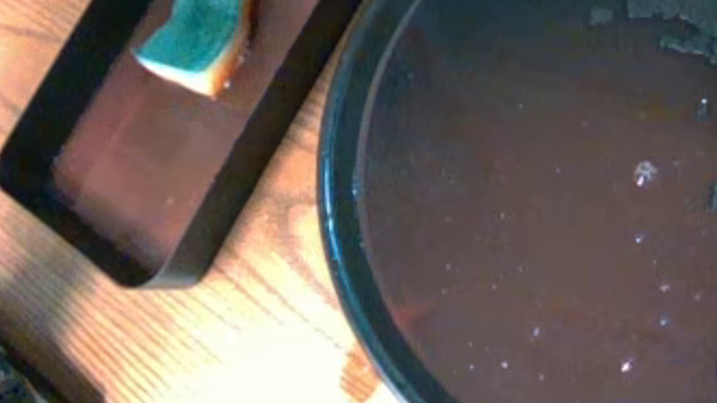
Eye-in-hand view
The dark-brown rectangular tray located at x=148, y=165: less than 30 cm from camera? No
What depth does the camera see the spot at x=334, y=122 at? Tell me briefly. I'd say 40.1 cm.
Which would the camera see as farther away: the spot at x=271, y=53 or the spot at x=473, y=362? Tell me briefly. Probably the spot at x=271, y=53.
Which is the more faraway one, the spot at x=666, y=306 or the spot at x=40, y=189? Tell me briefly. The farther one is the spot at x=40, y=189.
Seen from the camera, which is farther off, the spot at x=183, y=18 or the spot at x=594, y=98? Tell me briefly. the spot at x=183, y=18
